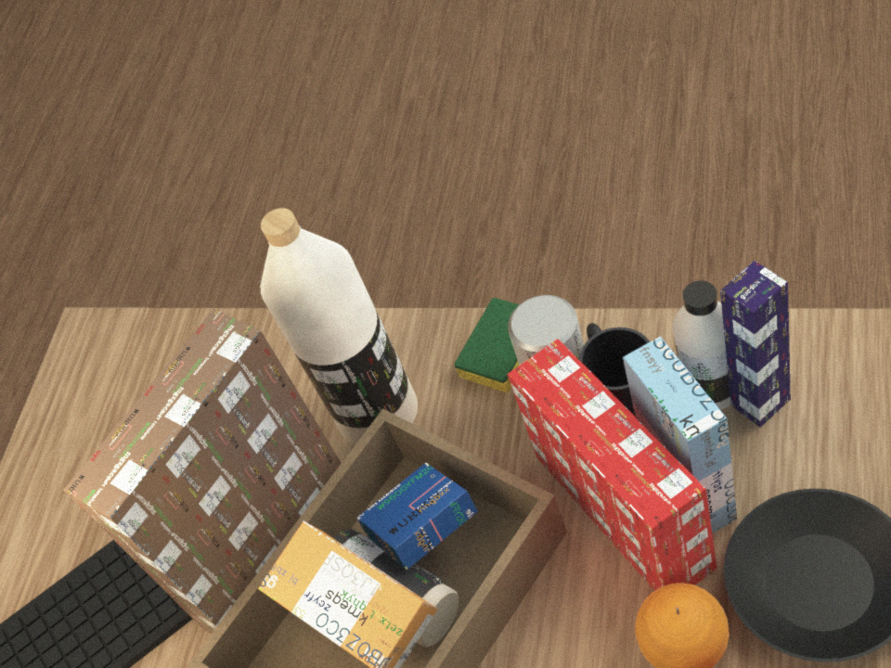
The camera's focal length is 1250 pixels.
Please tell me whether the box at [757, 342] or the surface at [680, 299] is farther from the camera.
surface at [680, 299]
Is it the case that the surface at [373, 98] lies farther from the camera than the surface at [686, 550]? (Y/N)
Y.
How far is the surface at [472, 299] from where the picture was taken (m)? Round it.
2.4
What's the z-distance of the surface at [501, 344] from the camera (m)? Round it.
1.3
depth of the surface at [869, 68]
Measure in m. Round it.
2.5
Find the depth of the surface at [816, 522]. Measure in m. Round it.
1.1
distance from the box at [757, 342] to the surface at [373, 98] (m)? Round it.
1.8
